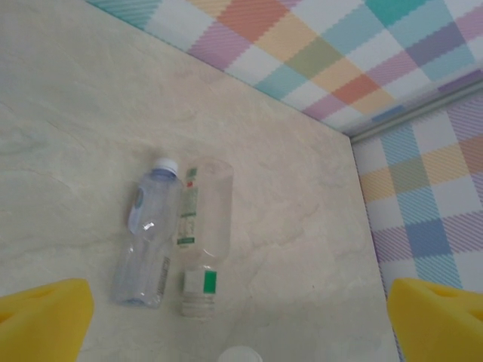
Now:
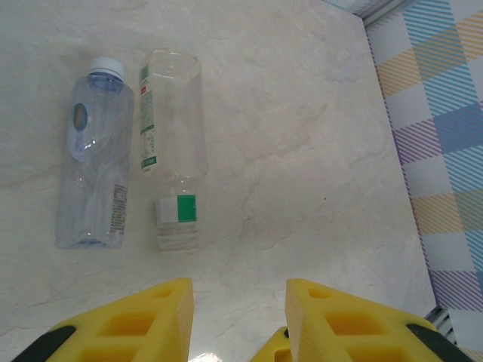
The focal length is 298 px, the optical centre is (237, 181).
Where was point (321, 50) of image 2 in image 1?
[317, 160]
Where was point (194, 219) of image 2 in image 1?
[214, 292]
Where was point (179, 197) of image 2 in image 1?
[206, 272]
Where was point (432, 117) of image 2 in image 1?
[404, 224]
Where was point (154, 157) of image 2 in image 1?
[192, 238]
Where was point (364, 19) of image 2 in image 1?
[351, 138]
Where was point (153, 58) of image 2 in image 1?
[201, 163]
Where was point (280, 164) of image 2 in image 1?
[279, 251]
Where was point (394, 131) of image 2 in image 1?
[373, 232]
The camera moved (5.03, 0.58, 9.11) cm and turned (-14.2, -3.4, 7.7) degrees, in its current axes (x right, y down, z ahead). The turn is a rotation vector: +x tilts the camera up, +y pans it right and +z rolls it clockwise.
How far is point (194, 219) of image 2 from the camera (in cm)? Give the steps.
Same point in image 1: (214, 292)
Lens distortion: small
Corrected for the turn = (214, 292) rotated by (14.2, 3.4, -7.7) degrees = (242, 214)
Parallax in x = 242 - 194 = 48 px
Pixels from centre = 242 - 237 = 5 px
Depth = (focal length * move right - pixels from centre * move ahead) / parallax = (298 * 5.03 - 5 * 9.11) / 48 = (1498.94 - 45.55) / 48 = 1453.39 / 48 = 30.3 cm
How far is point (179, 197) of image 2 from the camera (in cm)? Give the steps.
Same point in image 1: (206, 272)
Lens distortion: small
Corrected for the turn = (206, 272) rotated by (14.2, 3.4, -7.7) degrees = (232, 197)
Parallax in x = 232 - 179 = 53 px
Pixels from centre = 232 - 237 = -5 px
Depth = (focal length * move right - pixels from centre * move ahead) / parallax = (298 * 5.03 - (-5) * 9.11) / 53 = (1498.94 - (-45.55)) / 53 = 1544.49 / 53 = 29.1 cm
